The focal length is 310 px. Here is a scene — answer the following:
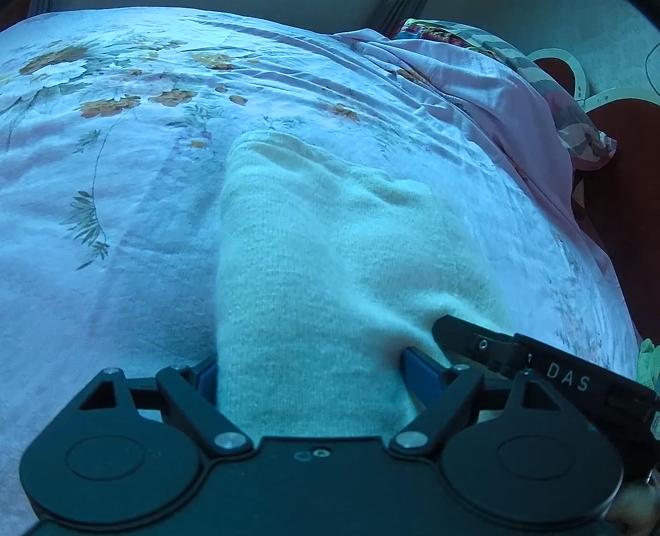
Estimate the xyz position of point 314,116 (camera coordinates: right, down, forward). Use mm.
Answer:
(-9, -180, 304)

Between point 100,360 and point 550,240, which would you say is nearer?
point 100,360

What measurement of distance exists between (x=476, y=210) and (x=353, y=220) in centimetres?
21.8

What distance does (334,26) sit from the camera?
1.221 meters

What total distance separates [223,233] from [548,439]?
0.507 ft

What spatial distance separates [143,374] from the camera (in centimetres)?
11.2

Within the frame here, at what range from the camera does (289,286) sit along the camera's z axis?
0.423 ft

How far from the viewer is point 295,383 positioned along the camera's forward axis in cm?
10.9

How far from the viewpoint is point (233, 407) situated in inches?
3.90

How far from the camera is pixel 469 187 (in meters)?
0.369

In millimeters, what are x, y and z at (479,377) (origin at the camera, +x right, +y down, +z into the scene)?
(51, 32, 88)

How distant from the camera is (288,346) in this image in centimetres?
11.4

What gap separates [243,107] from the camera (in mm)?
269

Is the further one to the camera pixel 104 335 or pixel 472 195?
pixel 472 195

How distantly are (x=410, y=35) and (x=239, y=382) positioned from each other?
1010 mm

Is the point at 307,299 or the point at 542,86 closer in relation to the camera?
the point at 307,299

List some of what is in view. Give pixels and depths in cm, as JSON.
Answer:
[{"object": "floral bedsheet", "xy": [103, 205], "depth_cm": 14.7}]

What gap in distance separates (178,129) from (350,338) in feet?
0.698
